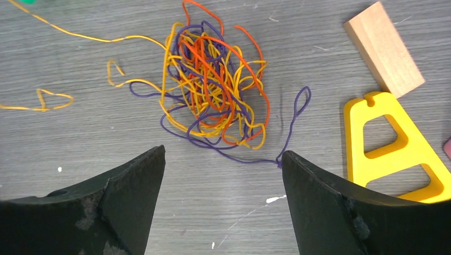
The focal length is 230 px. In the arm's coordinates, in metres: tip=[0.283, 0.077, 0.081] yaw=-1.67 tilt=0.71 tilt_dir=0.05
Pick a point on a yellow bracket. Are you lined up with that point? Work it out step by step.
Yellow bracket: pixel (409, 152)
Spot straight below the gripper: (232, 132)
Error right in the image ≈ 0.151 m
Error up in the image ≈ -0.010 m
Image right, in the arm's axes = (cos(yaw), sin(yaw)) = (cos(-1.67), sin(-1.67)) = (-0.099, -0.995)
Image up, in the arm's axes = (-sin(yaw), cos(yaw)) = (0.995, -0.099)
Move = error right · image right + error up · image up = 0.151 · (-0.099, -0.995) + (-0.010) · (0.995, -0.099) = (-0.025, -0.149) m
Target = tip + move = (0.283, 0.077) + (-0.025, -0.149) = (0.258, -0.072) m
Distance to move = √((-0.025)² + (-0.149)²) = 0.151 m
Lined up (within 0.02 m)? 0.151 ≥ 0.02, so no
